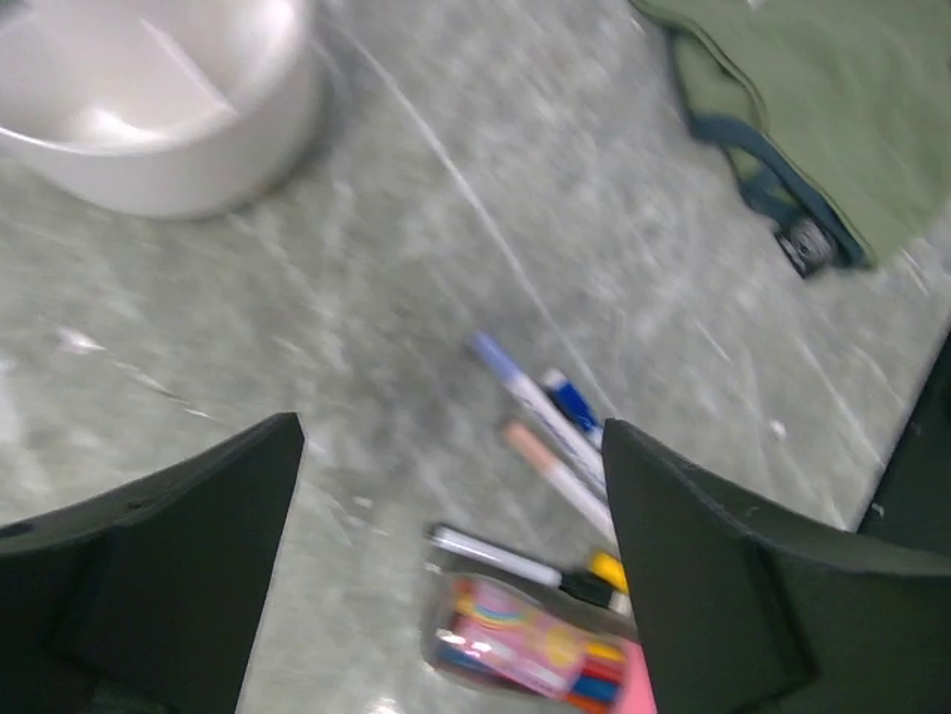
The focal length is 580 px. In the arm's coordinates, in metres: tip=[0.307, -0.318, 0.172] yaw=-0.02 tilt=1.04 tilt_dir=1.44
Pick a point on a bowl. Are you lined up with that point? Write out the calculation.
Bowl: pixel (153, 107)
Spot straight below the gripper: (407, 440)
Offset right in the picture ≈ -0.118 m
Offset up in the picture ≈ 0.139 m
Picture right, in the arm's axes = (cos(yaw), sin(yaw)) = (cos(-0.02), sin(-0.02)) = (1.000, -0.020)
Picture up, in the arm's axes = (-sin(yaw), cos(yaw)) = (0.020, 1.000)
Move = offset right * picture right + offset up * picture up = -0.118 * (1.000, -0.020) + 0.139 * (0.020, 1.000) = (-0.115, 0.141) m
New position = tip + move = (0.307, -0.318) + (-0.115, 0.141) = (0.192, -0.177) m
Length of the move = sqrt((-0.115)^2 + 0.141^2) = 0.182 m
Lined up (within 0.02 m)? 0.182 >= 0.02, so no
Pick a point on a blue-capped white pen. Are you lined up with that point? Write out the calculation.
Blue-capped white pen: pixel (562, 393)
Spot straight below the gripper: (407, 440)
Offset right in the picture ≈ 0.081 m
Offset up in the picture ≈ 0.027 m
Picture right, in the arm's axes = (cos(yaw), sin(yaw)) = (cos(-0.02), sin(-0.02)) = (1.000, -0.020)
Picture up, in the arm's axes = (-sin(yaw), cos(yaw)) = (0.020, 1.000)
Move = offset right * picture right + offset up * picture up = 0.081 * (1.000, -0.020) + 0.027 * (0.020, 1.000) = (0.082, 0.025) m
New position = tip + move = (0.307, -0.318) + (0.082, 0.025) = (0.389, -0.293) m
Length of the move = sqrt(0.082^2 + 0.025^2) = 0.086 m
Lined up (within 0.02 m)? 0.086 >= 0.02, so no
